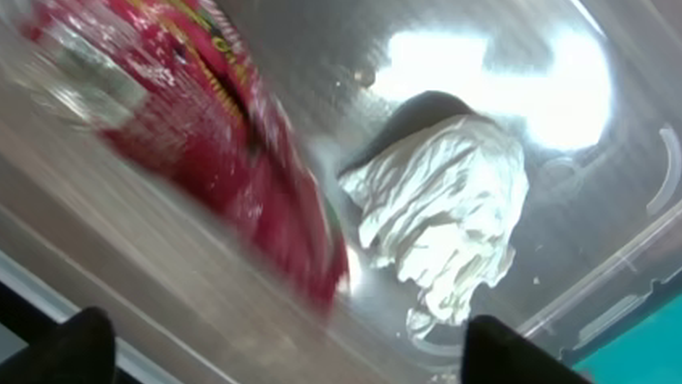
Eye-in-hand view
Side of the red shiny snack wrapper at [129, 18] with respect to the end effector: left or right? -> That's left.
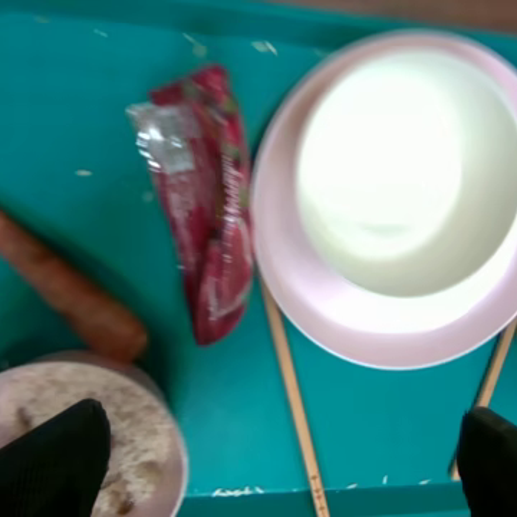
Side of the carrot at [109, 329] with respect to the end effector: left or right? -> That's left.
